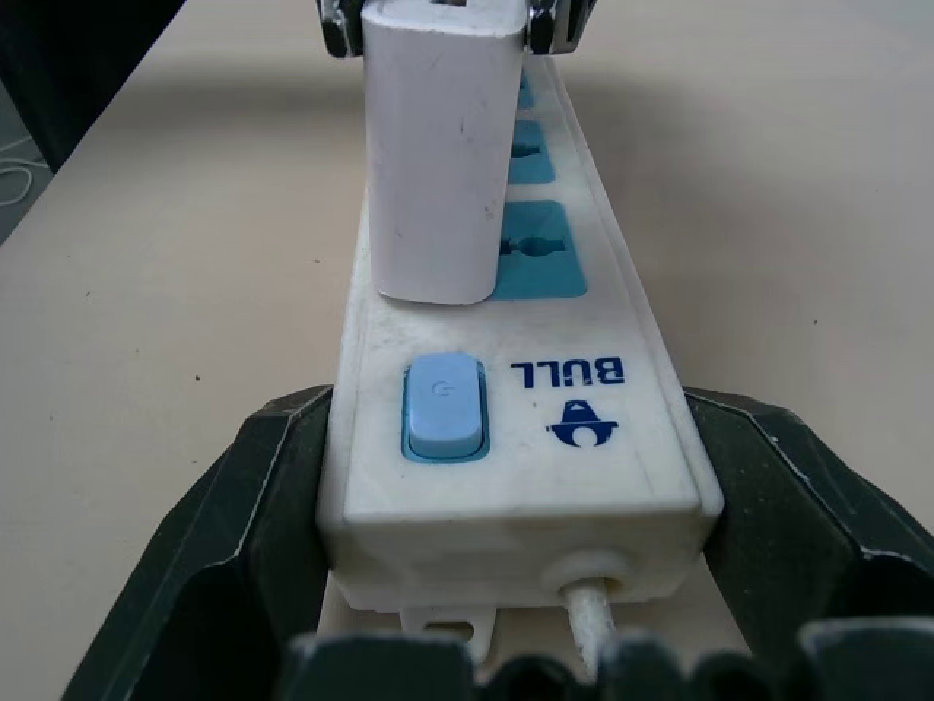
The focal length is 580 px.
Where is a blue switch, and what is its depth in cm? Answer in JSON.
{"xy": [442, 405], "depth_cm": 8.3}
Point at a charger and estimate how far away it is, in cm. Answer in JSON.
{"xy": [440, 161], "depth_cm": 8.6}
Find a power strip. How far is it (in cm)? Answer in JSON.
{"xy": [512, 494], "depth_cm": 7.6}
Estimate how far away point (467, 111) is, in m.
0.082
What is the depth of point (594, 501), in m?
0.075
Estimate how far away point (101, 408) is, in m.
0.135
